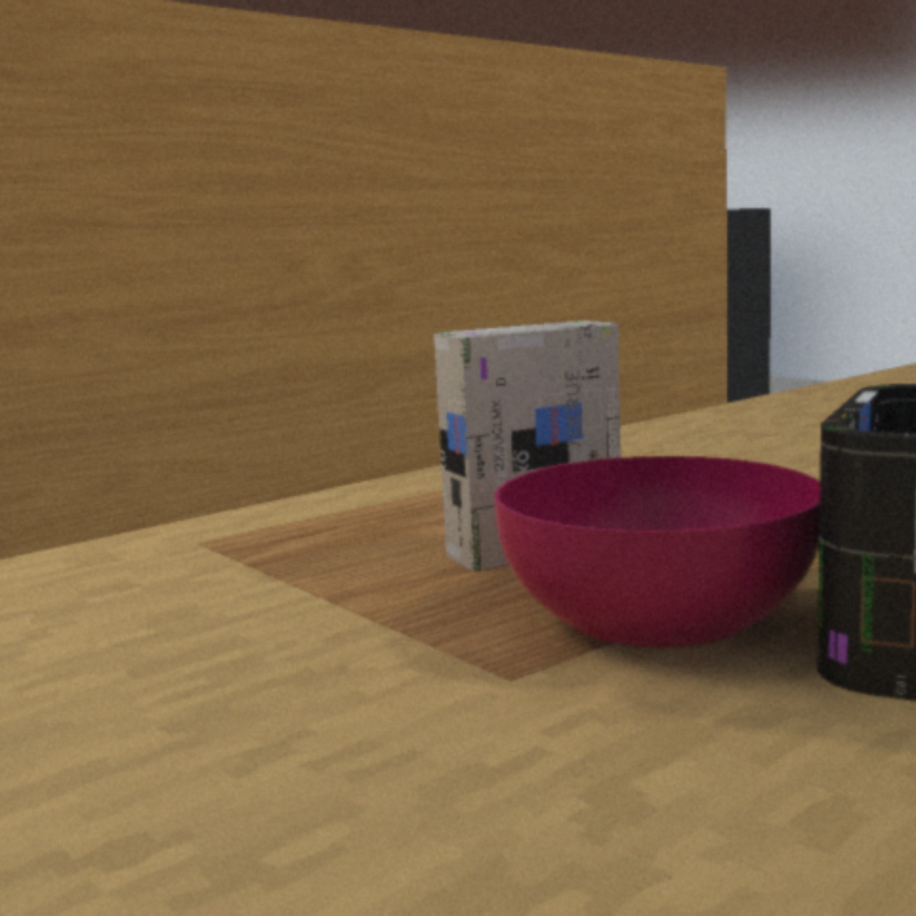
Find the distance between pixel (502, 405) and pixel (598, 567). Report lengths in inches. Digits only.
6
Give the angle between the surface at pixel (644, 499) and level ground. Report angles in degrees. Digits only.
76
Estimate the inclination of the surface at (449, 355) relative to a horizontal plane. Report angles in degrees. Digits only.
90
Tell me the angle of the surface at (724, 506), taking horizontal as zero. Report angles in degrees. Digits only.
73
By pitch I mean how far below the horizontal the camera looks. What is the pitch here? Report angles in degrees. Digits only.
11
